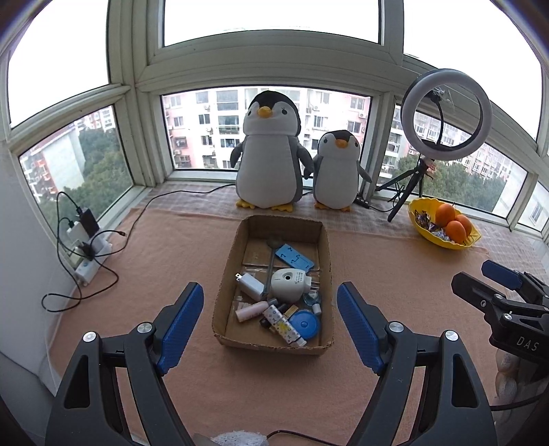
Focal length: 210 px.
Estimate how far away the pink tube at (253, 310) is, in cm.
33.4
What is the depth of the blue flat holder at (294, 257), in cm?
42.0
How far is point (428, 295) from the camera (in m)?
0.346
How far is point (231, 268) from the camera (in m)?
0.358
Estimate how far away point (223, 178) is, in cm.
65.7
